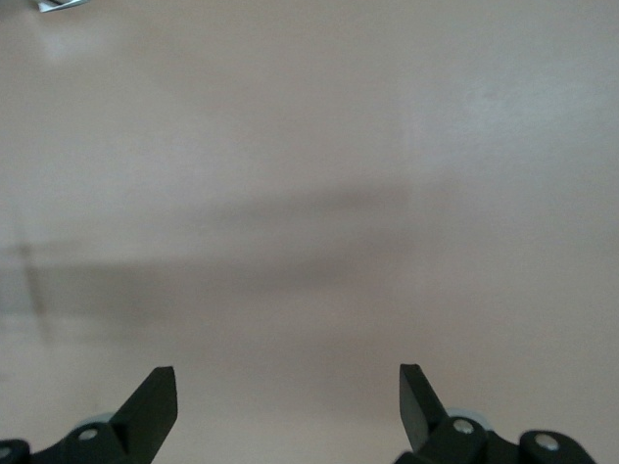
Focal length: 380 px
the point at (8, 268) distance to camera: 67.0cm
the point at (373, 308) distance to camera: 49.5cm
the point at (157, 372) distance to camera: 14.2cm
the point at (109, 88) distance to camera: 54.2cm
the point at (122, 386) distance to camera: 64.5cm
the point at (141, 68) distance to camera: 52.1cm
